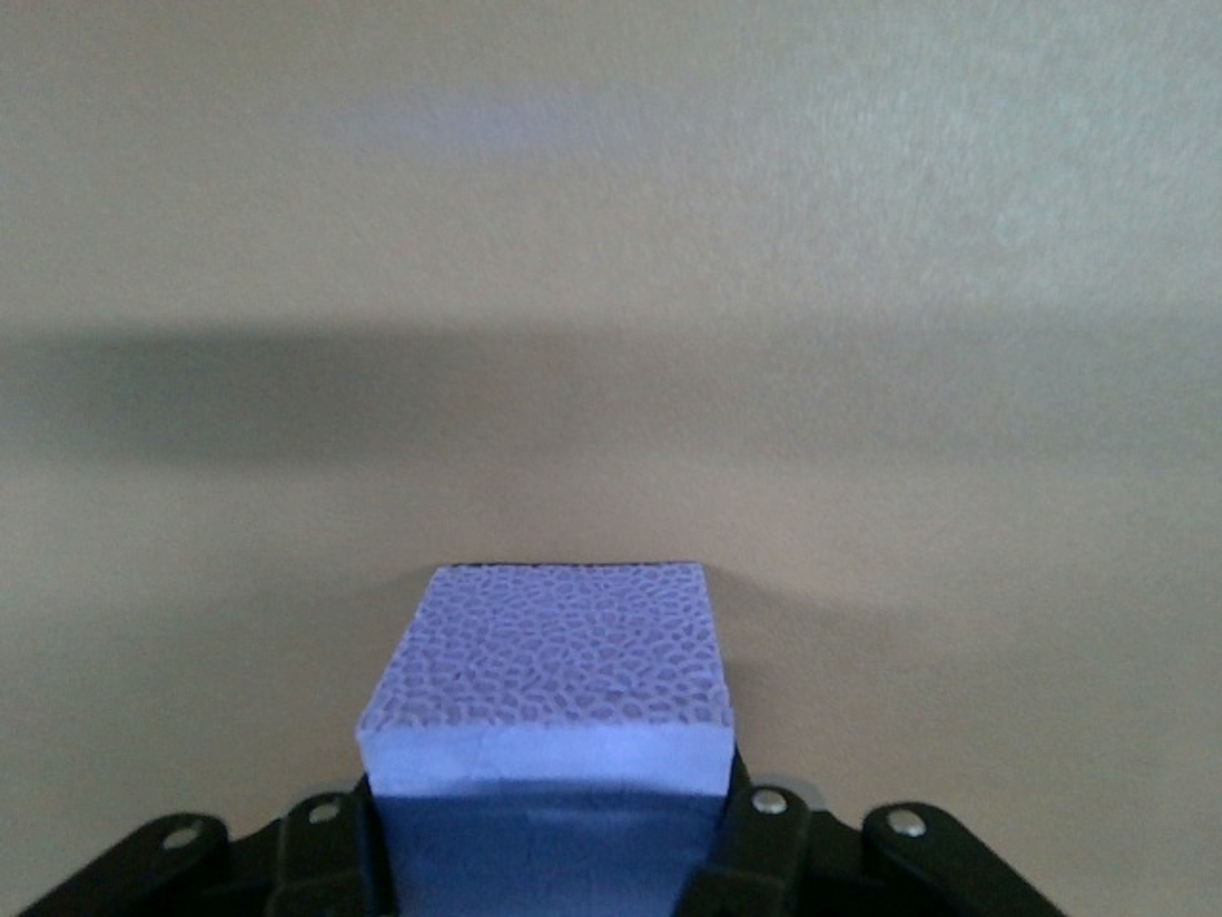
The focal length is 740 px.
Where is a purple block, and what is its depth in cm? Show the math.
Location: (548, 721)
Edge pixels: (359, 742), (732, 738)
Apparent size = sqrt((732 - 359)^2 + (742 - 738)^2) = 373 px
Real size: about 5.6 cm
Depth = focal length * real size / apparent size = 740 * 5.6 / 373 = 11.1 cm
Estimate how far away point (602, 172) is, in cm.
14.4
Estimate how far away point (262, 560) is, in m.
0.17
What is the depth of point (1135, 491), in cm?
15.6
